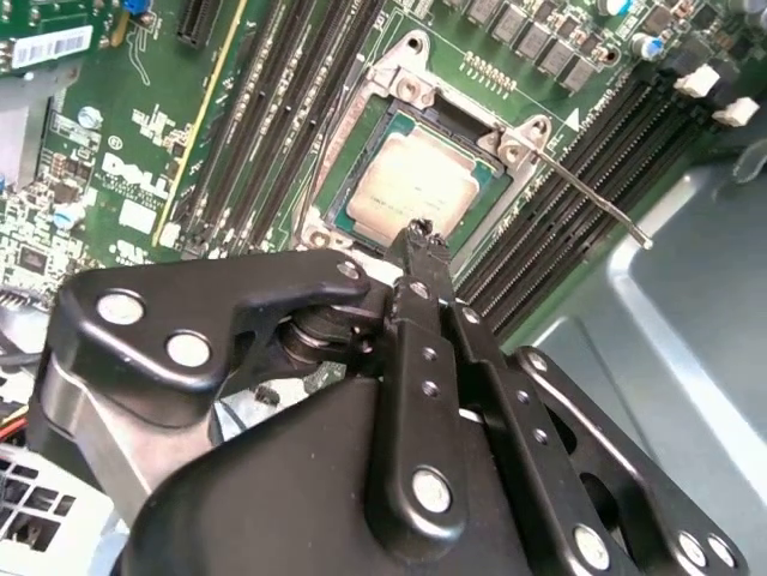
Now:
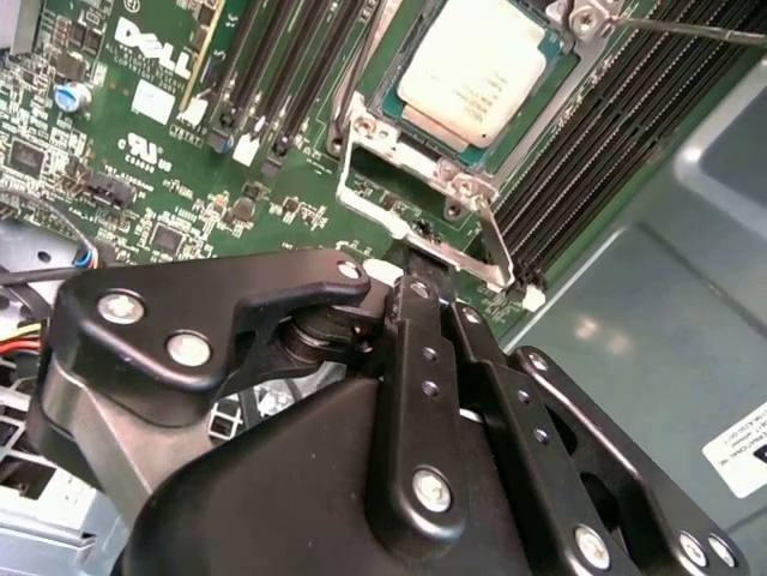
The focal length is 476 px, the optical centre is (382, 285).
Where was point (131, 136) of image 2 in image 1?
[120, 242]
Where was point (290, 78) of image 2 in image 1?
[254, 198]
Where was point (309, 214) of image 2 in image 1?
hidden
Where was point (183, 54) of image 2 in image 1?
[161, 180]
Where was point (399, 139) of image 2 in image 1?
[353, 246]
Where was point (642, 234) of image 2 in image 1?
[575, 327]
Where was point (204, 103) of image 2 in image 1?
[178, 225]
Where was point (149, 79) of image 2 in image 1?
[132, 199]
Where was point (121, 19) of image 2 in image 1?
[107, 155]
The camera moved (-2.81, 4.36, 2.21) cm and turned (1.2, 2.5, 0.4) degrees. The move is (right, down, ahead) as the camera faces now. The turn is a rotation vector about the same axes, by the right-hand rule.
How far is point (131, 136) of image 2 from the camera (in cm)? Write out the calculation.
Same point in image 1: (120, 242)
Lens distortion: small
Without the rotation = (120, 242) rotated by (-1.2, -2.5, -0.4) degrees = (92, 253)
Shift in y = 253 - 136 = 117 px
Pixels from centre = 253 - 285 = -32 px
Depth = (focal length * move down - pixels from centre * move ahead) / shift = (476 * 4.36 - (-32) * 2.21) / 117 = (2075.36 - (-70.72)) / 117 = 2146.08 / 117 = 18.3 cm
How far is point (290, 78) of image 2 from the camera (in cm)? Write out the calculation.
Same point in image 1: (254, 198)
Lens distortion: small
Without the rotation = (254, 198) rotated by (-1.2, -2.5, -0.4) degrees = (231, 208)
Shift in y = 208 - 78 = 130 px
Pixels from centre = 208 - 285 = -77 px
Depth = (focal length * move down - pixels from centre * move ahead) / shift = (476 * 4.36 - (-77) * 2.21) / 130 = (2075.36 - (-170.17)) / 130 = 2245.53 / 130 = 17.3 cm
